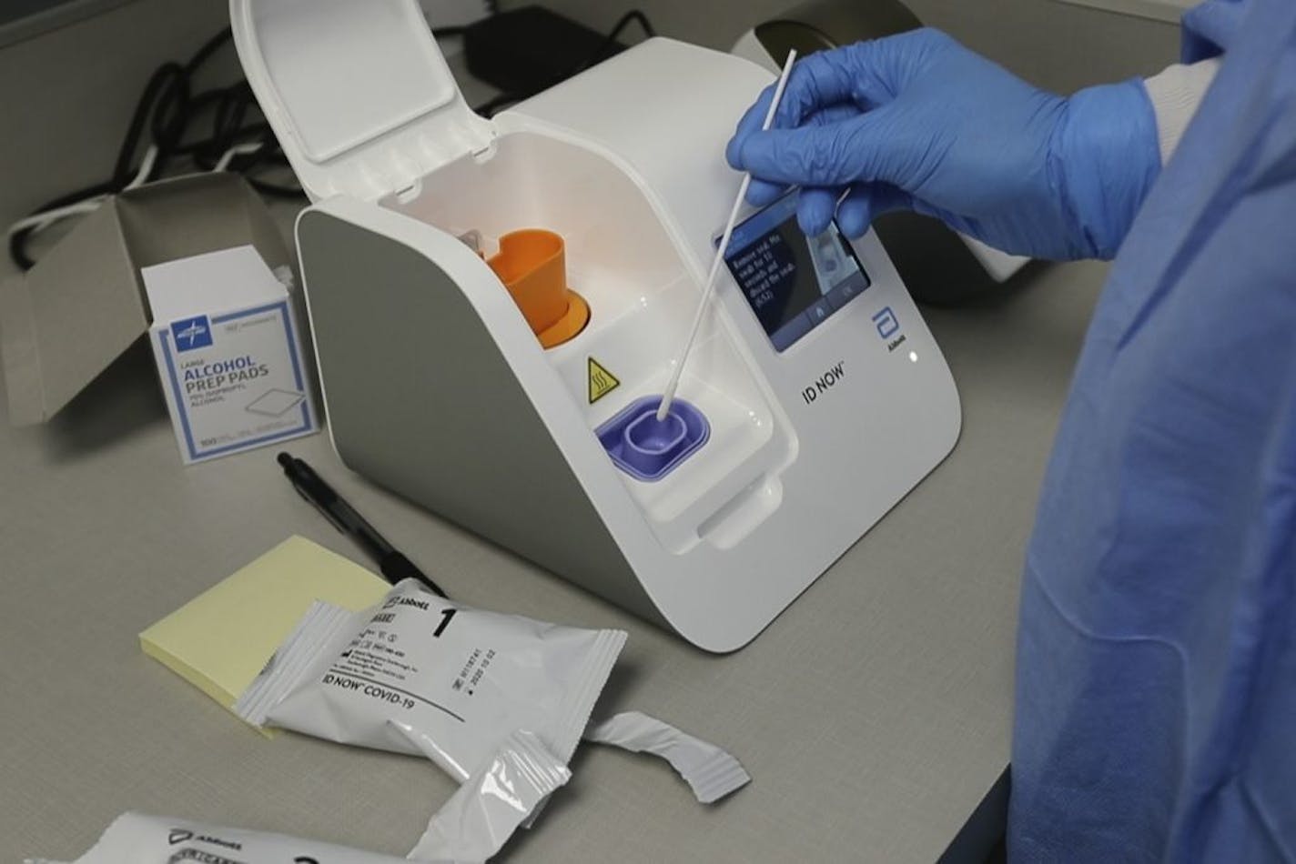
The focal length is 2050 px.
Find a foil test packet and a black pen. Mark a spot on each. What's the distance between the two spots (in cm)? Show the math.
Foil test packet: at (433, 680), depth ≈ 70.3 cm
Black pen: at (353, 524), depth ≈ 80.1 cm
Difference across the image ≈ 6.5 cm
Depth difference = 80.1 - 70.3 = 9.8 cm
Total distance = √(difference across the image² + depth difference²) = √(6.5² + 9.8²) = 11.8 cm
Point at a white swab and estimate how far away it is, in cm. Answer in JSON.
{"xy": [720, 253], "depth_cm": 76.5}
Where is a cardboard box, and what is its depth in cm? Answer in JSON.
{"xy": [227, 353], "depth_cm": 81.3}
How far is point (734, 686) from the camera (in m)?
0.732
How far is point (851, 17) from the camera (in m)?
0.870
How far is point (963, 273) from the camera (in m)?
0.890
